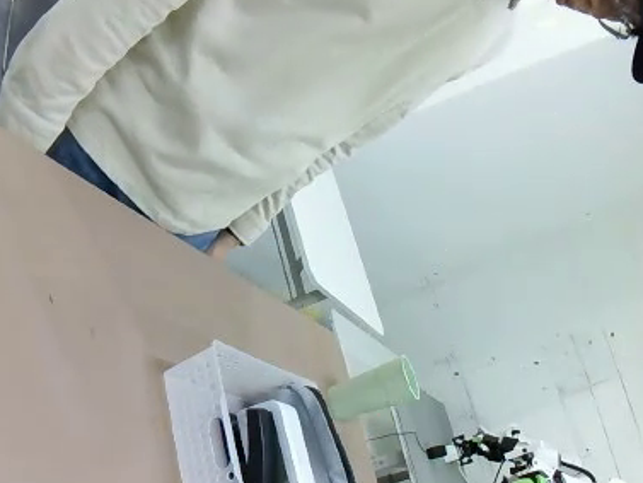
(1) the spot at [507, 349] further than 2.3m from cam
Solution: Yes
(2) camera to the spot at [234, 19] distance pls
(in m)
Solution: 0.62m
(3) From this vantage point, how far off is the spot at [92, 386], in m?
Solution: 0.52m
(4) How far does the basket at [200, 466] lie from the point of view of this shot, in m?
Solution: 0.59m
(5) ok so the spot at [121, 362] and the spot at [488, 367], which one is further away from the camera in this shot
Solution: The spot at [488, 367]
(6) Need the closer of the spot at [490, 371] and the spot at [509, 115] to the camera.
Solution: The spot at [509, 115]
